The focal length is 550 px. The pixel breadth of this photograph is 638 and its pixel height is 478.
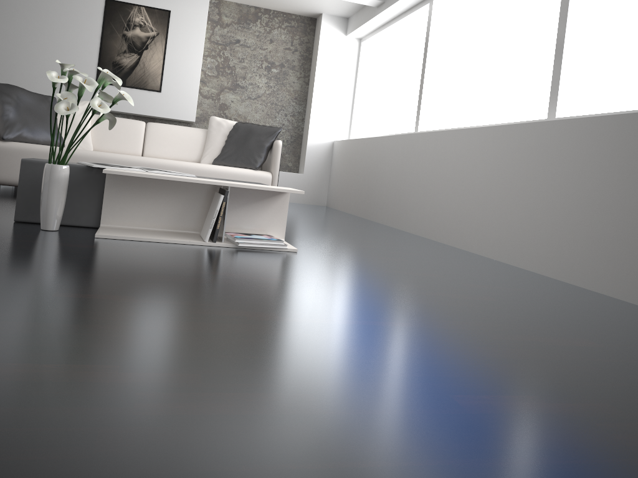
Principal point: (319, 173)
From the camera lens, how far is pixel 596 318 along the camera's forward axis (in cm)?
204

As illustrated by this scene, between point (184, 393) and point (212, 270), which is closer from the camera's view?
point (184, 393)

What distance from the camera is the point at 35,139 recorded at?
4.25 m

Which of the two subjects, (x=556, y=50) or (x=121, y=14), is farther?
(x=121, y=14)

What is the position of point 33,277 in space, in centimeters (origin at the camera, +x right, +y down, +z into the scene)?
(-86, 31, 166)

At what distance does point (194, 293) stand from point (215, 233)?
997mm

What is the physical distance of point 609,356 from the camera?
1.53 meters

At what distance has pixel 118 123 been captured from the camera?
4.84m

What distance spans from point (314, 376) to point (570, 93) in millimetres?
2941

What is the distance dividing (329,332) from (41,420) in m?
0.77

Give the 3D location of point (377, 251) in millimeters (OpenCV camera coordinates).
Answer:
(340, 459, 3205)

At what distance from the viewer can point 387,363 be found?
1254 millimetres

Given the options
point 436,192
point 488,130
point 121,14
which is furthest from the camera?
point 121,14

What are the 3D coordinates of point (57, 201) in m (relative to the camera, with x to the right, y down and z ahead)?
(-1.22, 0.13, 2.55)

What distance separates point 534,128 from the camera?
3264 mm

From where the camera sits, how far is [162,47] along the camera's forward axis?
663 centimetres

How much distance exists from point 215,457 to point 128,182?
2239mm

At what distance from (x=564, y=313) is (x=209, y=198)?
5.88ft

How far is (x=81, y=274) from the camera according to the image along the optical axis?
176 centimetres

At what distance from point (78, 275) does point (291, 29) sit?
238 inches

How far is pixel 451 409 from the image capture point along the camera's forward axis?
3.39 ft

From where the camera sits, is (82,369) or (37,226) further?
(37,226)

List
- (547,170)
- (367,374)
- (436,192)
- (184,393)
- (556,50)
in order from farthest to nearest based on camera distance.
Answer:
(436,192) > (556,50) > (547,170) > (367,374) > (184,393)
